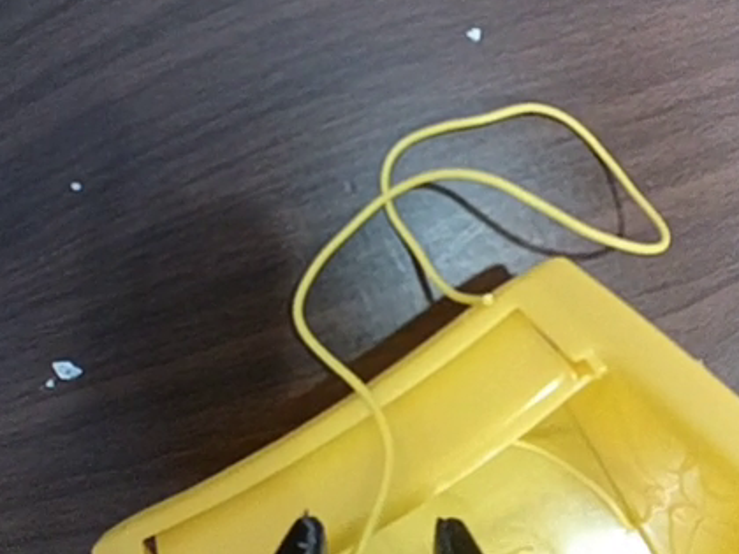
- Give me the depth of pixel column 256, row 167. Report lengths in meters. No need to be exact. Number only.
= 0.14
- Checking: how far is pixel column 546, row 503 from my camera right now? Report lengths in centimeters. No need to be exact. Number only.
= 14
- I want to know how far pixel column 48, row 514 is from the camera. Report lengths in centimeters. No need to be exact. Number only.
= 14
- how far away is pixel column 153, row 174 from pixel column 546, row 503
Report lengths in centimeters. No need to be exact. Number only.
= 13
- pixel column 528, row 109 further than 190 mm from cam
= no
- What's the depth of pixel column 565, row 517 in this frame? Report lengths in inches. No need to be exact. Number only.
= 6
